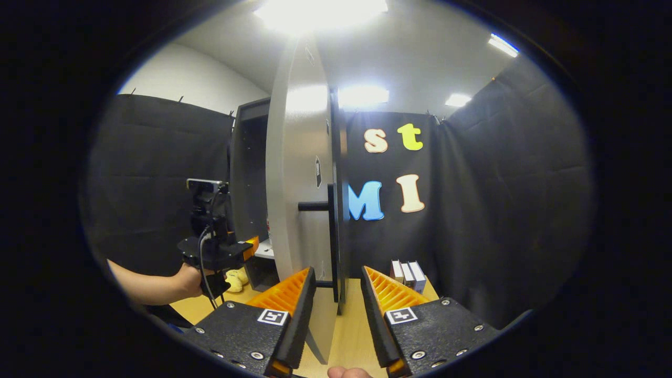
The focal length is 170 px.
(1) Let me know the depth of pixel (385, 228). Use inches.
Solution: Estimated at 38.4 inches.
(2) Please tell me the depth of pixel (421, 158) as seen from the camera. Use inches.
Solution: Around 43.0 inches.
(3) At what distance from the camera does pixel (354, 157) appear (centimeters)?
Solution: 113.7 centimeters, roughly.
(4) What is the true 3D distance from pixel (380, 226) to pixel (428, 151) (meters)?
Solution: About 0.733 meters.
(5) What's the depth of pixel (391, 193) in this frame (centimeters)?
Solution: It's roughly 103.1 centimeters from the lens.
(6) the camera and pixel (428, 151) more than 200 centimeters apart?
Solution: No
